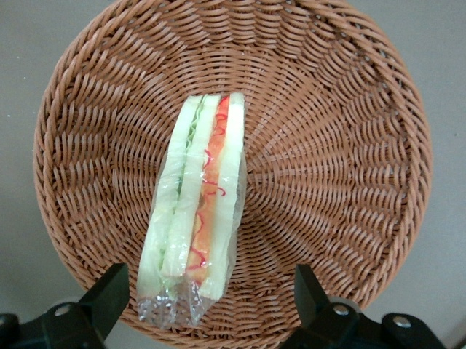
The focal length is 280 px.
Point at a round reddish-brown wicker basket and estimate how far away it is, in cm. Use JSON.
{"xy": [341, 145], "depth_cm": 24.7}
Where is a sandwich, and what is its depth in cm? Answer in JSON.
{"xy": [196, 218], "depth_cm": 16.3}
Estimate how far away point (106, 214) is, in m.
0.26
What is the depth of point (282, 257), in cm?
26.4
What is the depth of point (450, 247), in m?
0.27
